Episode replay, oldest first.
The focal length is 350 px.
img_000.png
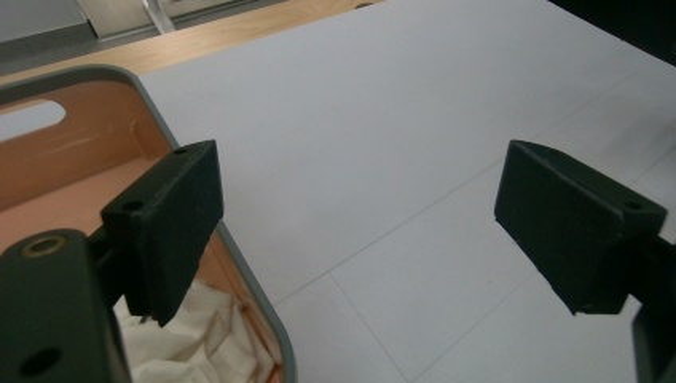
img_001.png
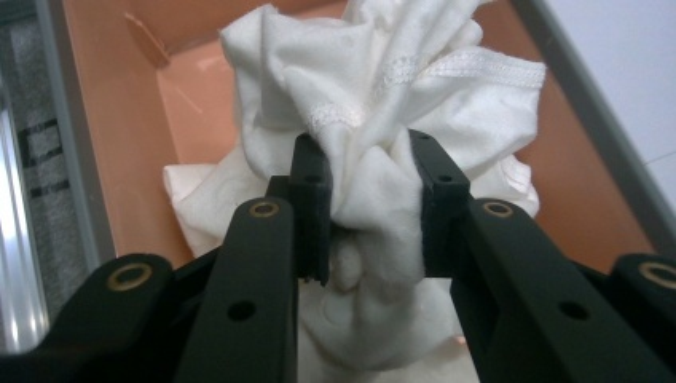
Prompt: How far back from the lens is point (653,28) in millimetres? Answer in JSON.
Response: {"value_mm": 245}

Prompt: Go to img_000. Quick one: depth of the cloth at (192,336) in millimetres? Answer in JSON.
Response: {"value_mm": 192}

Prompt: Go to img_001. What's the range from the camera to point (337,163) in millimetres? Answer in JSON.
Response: {"value_mm": 93}

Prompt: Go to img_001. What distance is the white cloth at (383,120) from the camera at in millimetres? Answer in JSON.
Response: {"value_mm": 97}

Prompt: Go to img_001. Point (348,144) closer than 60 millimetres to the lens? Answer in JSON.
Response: {"value": false}

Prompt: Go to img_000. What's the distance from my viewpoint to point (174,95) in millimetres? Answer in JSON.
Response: {"value_mm": 359}

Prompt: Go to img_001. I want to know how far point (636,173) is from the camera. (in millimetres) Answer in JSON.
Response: {"value_mm": 123}

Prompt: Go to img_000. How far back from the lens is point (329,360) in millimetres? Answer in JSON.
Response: {"value_mm": 225}

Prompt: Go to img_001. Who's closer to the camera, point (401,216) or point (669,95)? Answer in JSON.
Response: {"value": "point (401,216)"}

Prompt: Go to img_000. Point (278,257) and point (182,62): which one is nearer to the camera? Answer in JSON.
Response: {"value": "point (278,257)"}

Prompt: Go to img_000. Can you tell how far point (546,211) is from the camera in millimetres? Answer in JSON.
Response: {"value_mm": 81}

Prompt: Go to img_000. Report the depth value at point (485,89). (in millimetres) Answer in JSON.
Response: {"value_mm": 402}

